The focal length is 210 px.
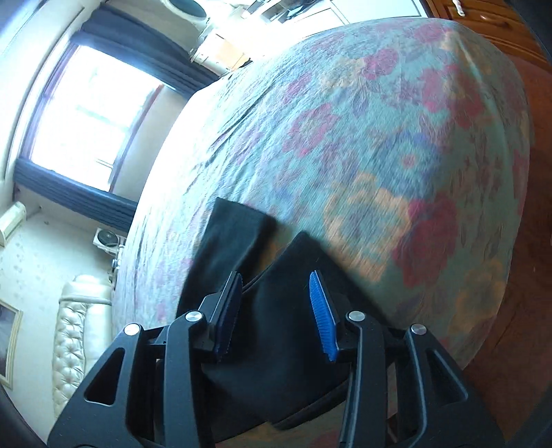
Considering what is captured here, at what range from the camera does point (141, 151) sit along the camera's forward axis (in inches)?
101.59

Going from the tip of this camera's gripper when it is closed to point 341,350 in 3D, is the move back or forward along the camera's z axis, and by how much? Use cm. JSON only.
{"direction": "back", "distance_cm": 6.6}

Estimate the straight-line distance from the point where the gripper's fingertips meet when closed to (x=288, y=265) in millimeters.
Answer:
48

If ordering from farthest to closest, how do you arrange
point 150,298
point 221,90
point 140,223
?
1. point 140,223
2. point 221,90
3. point 150,298

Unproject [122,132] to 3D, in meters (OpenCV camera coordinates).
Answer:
(-2.326, -1.364, 2.379)

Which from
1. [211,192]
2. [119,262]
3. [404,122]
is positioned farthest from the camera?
[119,262]

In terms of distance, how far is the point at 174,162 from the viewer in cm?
74.2

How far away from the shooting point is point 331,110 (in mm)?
211

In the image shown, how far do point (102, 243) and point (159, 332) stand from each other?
314.6cm

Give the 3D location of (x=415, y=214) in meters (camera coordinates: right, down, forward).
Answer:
(0.097, -0.005, 0.124)

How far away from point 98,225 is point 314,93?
3.53 metres

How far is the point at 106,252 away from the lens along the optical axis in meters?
2.19

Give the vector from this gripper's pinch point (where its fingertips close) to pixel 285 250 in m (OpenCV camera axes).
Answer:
(0.007, -0.012, 0.058)

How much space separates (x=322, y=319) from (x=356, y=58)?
306 mm

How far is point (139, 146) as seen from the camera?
253.6 centimetres

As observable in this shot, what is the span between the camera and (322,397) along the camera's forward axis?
0.357 ft

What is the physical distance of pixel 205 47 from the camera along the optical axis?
170.2 cm

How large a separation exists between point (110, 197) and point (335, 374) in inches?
133.73

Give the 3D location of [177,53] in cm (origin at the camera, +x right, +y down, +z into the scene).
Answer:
(-138.7, -238.0, 202.3)

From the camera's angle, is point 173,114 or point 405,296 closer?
point 405,296

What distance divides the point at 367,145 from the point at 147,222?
894 mm

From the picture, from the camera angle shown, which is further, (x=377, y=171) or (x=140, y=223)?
(x=140, y=223)

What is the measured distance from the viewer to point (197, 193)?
41.6cm

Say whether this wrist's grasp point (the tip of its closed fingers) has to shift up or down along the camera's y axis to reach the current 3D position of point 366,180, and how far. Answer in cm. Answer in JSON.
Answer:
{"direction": "up", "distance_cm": 7.1}

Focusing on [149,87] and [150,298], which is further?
[149,87]

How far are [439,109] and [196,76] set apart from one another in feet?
10.62

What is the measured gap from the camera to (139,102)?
7.596 feet
